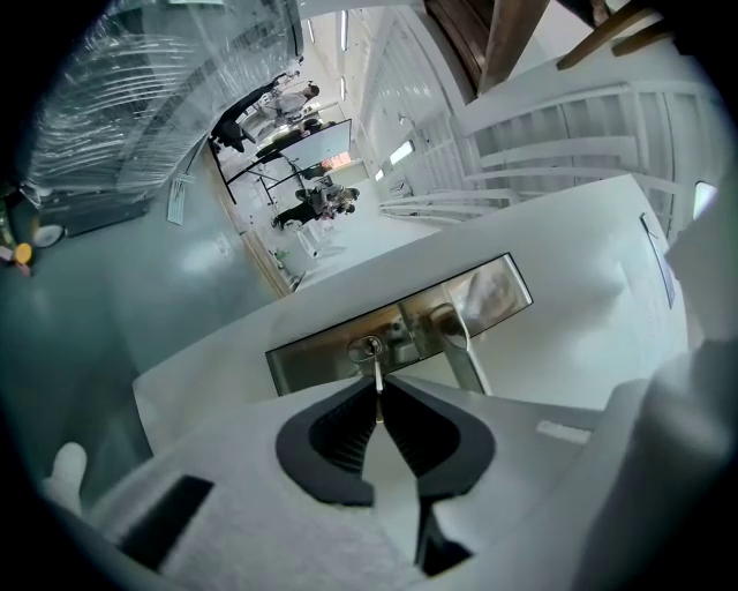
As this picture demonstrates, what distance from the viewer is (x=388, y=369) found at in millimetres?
168

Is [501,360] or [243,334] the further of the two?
[243,334]

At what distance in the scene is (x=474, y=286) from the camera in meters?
0.17

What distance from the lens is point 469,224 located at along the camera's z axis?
7.45 inches

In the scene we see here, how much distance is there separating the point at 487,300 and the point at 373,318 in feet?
0.42

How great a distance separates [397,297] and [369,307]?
31 mm

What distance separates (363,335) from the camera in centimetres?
17.5

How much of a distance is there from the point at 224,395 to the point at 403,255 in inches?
12.40

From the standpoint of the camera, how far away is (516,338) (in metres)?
0.16

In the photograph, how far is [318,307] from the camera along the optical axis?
0.616ft

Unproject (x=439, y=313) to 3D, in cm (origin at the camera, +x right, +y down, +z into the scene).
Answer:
(7.1, 2.1, 17.2)

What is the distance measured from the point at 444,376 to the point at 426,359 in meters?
0.03

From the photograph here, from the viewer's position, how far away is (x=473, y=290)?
0.17 meters

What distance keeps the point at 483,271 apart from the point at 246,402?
1.120 ft

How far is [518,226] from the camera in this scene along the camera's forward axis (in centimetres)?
18.3

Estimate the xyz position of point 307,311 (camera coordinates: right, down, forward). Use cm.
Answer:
(-7.2, 2.0, 18.9)

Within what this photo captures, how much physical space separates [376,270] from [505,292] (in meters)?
0.15

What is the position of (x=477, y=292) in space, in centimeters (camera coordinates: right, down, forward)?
(11.6, 0.0, 17.3)

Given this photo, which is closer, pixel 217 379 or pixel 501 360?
pixel 501 360

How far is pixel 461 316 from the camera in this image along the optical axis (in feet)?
0.56
